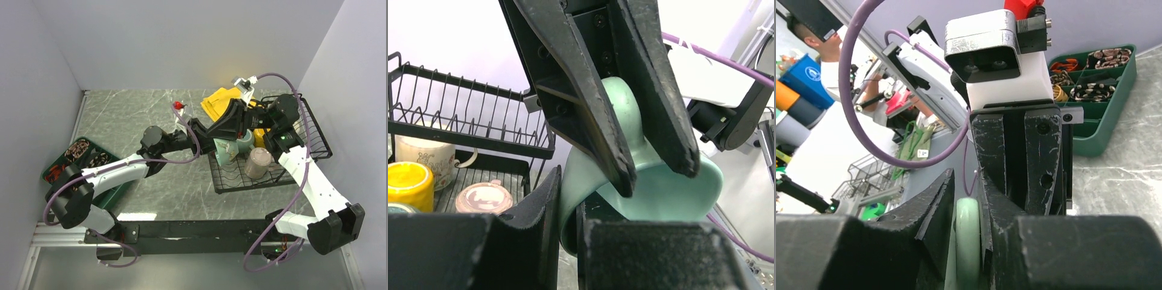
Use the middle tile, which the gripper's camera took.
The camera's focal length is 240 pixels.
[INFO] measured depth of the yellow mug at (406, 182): 384mm
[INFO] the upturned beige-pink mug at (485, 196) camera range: 372mm
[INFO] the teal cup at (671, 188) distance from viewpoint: 139mm
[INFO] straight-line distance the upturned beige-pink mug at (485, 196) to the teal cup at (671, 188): 314mm
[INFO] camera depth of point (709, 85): 300mm
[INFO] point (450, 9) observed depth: 514mm
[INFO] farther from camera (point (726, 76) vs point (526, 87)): point (526, 87)
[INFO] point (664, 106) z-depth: 70mm
